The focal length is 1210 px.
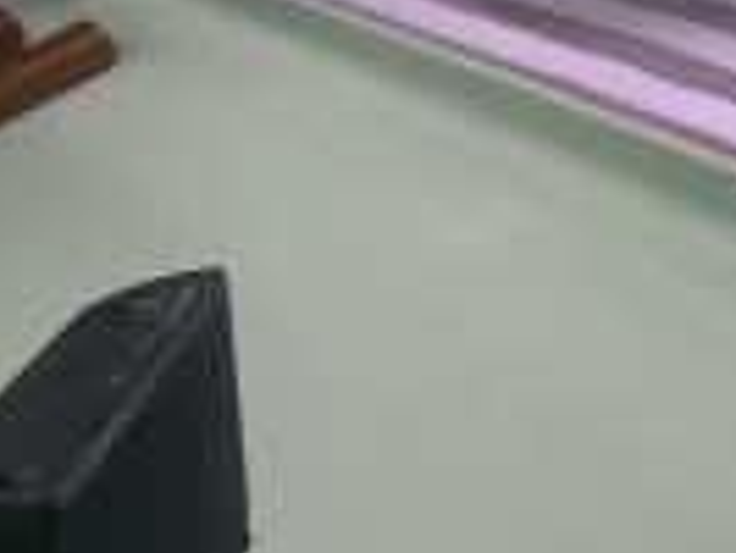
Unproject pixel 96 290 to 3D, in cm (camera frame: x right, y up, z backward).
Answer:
(-5.9, -0.4, -27.6)

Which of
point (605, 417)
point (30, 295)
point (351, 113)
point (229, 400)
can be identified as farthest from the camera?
point (351, 113)

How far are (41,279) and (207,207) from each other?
4.0 cm

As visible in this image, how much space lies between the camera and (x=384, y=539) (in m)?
0.200

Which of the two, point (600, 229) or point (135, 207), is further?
point (135, 207)

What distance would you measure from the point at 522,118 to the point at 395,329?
0.063 metres

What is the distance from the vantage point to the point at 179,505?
0.093 meters

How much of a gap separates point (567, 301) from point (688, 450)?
0.045 metres

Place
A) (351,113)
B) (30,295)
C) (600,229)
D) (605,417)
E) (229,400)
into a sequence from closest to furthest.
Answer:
(229,400), (605,417), (600,229), (30,295), (351,113)

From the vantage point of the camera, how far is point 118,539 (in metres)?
0.081

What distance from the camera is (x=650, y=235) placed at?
23.7 centimetres

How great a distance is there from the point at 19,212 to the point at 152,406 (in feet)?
0.763

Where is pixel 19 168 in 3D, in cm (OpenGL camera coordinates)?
(-8.7, 2.7, -32.5)

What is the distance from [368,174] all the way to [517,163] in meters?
0.035

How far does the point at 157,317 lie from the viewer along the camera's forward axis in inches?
3.90

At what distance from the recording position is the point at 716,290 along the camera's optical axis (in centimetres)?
22.0

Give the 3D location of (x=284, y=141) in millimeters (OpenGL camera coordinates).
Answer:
(-19, 32, -299)

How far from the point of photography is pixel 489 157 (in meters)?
0.271

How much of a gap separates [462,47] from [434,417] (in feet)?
0.433

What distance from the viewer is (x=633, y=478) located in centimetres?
19.4

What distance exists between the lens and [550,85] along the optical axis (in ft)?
0.961

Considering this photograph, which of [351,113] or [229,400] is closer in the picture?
[229,400]
